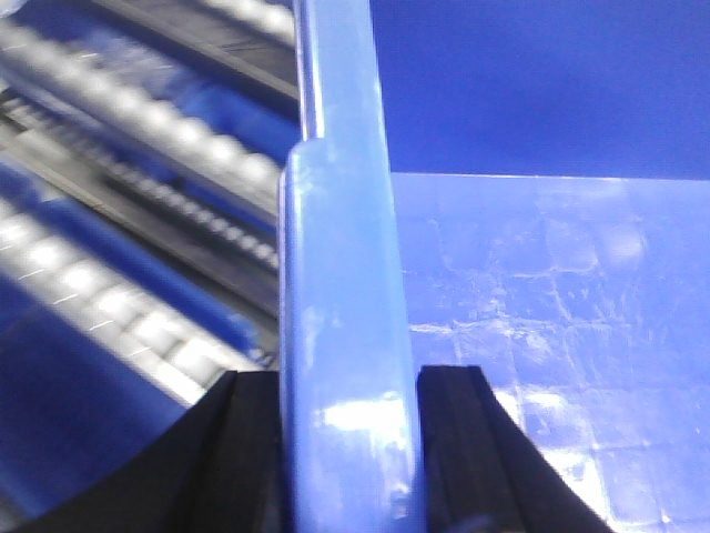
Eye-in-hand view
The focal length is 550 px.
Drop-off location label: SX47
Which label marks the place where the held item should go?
The held item should go to SX47.
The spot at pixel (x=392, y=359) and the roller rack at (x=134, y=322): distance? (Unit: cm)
34.2
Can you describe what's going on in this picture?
A long, glossy item is held upright in a dark gripper in the middle of the view. Rows of pale rollers run diagonally on the left, out of focus, and a light, wrinkled, shiny surface fills much of the right. Nearly everything has a strong blue tint.
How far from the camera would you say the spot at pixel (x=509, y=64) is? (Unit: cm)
24.6
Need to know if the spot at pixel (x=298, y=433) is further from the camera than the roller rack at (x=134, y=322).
no
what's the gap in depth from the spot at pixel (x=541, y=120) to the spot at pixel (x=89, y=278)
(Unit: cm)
13.1
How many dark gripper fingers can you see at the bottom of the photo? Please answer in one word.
Two
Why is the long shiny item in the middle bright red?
It isn't red; it's blue.
